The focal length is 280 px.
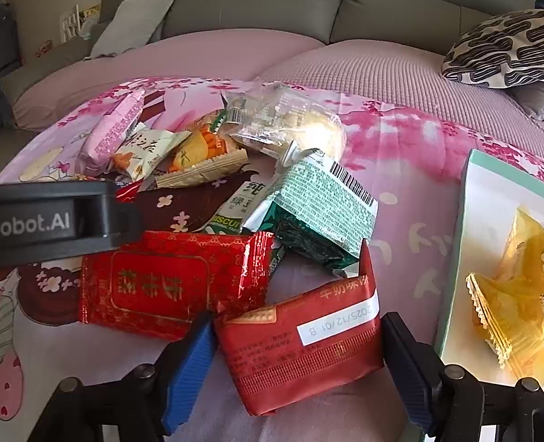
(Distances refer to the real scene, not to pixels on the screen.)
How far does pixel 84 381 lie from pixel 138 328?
4.9 centimetres

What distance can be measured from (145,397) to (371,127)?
285mm

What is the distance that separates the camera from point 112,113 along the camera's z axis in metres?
0.226

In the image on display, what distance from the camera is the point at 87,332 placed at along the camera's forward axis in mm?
133

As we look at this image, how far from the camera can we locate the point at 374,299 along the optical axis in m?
0.101

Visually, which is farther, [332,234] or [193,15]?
[193,15]

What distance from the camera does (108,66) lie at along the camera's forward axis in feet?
2.309

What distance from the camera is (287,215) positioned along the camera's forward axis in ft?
0.433

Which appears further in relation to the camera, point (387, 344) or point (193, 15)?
point (193, 15)

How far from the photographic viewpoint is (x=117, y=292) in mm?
133

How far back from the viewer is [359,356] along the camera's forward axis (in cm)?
9.7

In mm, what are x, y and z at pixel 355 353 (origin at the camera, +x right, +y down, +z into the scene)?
(32, 51, 97)

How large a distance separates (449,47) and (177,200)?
873mm

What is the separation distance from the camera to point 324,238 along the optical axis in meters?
0.132

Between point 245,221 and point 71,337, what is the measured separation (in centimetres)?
13.0

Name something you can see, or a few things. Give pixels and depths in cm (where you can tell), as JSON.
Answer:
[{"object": "yellow packet", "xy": [531, 288], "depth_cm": 8.3}, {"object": "red block packet", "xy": [305, 342], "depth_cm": 9.8}, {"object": "mint-edged white tray", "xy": [466, 218]}]

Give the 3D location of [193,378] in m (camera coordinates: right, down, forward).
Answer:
(-0.027, 0.051, 0.081)
